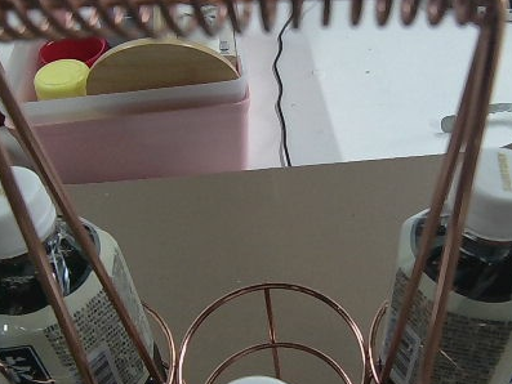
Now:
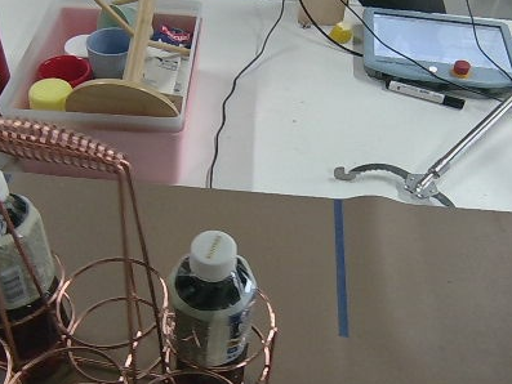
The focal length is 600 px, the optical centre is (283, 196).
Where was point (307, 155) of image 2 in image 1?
[398, 109]
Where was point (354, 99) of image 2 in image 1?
[431, 35]
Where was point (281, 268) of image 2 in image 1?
hidden
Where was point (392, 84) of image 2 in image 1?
hidden
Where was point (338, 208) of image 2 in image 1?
hidden
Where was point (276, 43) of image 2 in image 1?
out of view
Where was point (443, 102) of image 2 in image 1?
out of view
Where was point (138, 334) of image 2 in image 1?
out of view
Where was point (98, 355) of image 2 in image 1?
out of view
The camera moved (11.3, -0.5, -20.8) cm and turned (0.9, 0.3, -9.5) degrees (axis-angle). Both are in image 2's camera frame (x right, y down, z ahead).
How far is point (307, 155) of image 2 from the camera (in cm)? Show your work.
Same point in image 1: (398, 109)
Lens distortion: small
Without the rotation = (398, 109) rotated by (-0.9, -0.3, 9.5) degrees = (407, 138)
Parallax in x = 407 − 307 = 100 px
Pixels from centre = 407 − 283 = 124 px
Depth = (focal length × move right − pixels from centre × move ahead) ÷ parallax = (600 × 11.3 − 124 × (-20.8)) ÷ 100 = (6780 − (-2579.2)) ÷ 100 = 9359.2 ÷ 100 = 93.6 cm
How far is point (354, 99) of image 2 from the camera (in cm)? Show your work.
Same point in image 1: (431, 35)
Lens distortion: small
Without the rotation = (431, 35) rotated by (-0.9, -0.3, 9.5) degrees = (451, 71)
Parallax in x = 451 − 354 = 97 px
Pixels from centre = 451 − 283 = 168 px
Depth = (focal length × move right − pixels from centre × move ahead) ÷ parallax = (600 × 11.3 − 168 × (-20.8)) ÷ 97 = (6780 − (-3494.4)) ÷ 97 = 10274.4 ÷ 97 = 105.9 cm
